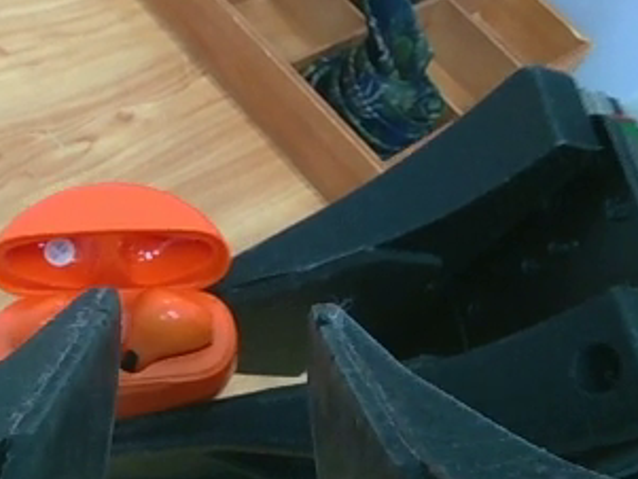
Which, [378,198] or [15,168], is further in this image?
[15,168]

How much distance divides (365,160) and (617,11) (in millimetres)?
284

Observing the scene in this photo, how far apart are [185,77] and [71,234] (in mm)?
384

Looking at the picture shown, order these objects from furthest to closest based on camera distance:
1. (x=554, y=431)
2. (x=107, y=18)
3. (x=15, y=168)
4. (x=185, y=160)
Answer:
(x=107, y=18)
(x=185, y=160)
(x=15, y=168)
(x=554, y=431)

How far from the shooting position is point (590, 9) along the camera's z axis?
2.130ft

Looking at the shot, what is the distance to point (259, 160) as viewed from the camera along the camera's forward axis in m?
0.503

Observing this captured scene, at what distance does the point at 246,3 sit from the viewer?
57.2 cm

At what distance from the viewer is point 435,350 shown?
18.7 cm

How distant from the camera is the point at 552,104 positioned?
0.153 m

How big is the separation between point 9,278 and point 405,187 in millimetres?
80

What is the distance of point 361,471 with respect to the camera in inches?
3.81

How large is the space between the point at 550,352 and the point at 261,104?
1.280 feet

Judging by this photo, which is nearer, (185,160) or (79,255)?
(79,255)

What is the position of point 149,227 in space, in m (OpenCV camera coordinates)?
(-0.032, -0.002, 0.153)

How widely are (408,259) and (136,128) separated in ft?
1.112

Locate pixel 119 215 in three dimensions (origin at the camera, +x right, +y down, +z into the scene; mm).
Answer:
(-38, -5, 154)

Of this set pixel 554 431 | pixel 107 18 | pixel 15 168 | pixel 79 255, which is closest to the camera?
pixel 554 431

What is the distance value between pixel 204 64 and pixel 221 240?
1.269 ft

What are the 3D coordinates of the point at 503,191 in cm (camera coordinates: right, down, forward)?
(3.3, -0.9, 15.7)

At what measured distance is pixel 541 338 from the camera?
140mm

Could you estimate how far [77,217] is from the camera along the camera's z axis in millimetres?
152

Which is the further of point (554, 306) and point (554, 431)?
point (554, 306)

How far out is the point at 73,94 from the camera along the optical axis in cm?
47.2
